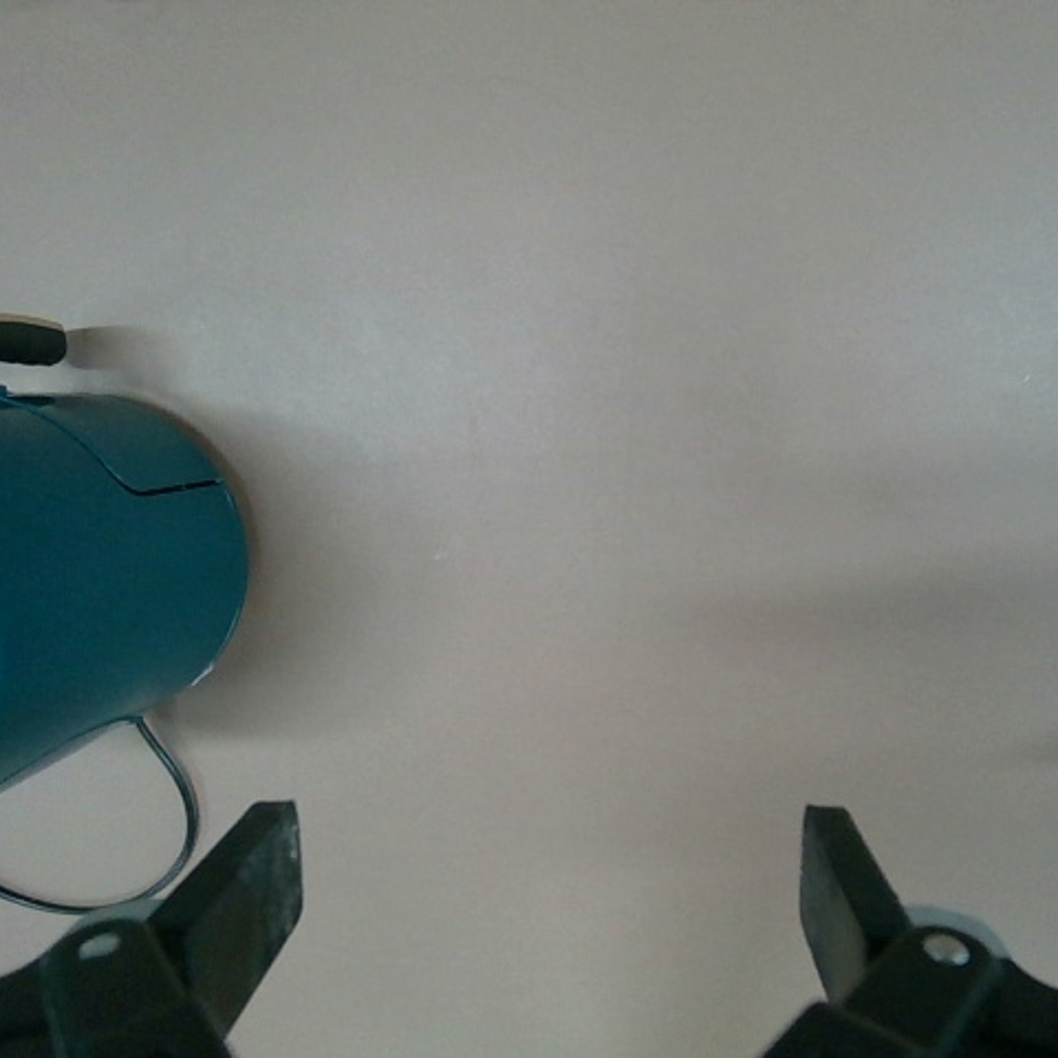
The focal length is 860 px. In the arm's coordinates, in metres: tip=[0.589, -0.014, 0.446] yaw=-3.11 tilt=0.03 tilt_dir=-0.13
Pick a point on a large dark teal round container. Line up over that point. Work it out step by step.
Large dark teal round container: pixel (71, 563)
Going straight down, the gripper lands at: (612, 573)
Gap right in the image ≈ -0.266 m
Gap up in the image ≈ 0.033 m
Image right, in the arm's axes = (cos(yaw), sin(yaw)) = (cos(-3.11), sin(-3.11)) = (-1.000, -0.032)
Image up, in the arm's axes = (-sin(yaw), cos(yaw)) = (0.032, -1.000)
Move = gap right · image right + gap up · image up = -0.266 · (-1.000, -0.032) + 0.033 · (0.032, -1.000) = (0.267, -0.024) m
Target = tip + move = (0.589, -0.014) + (0.267, -0.024) = (0.856, -0.038) m
Distance to move = √(0.267² + (-0.024)²) = 0.268 m
Lined up before moving (within 0.02 m)? 0.268 ≥ 0.02, so no
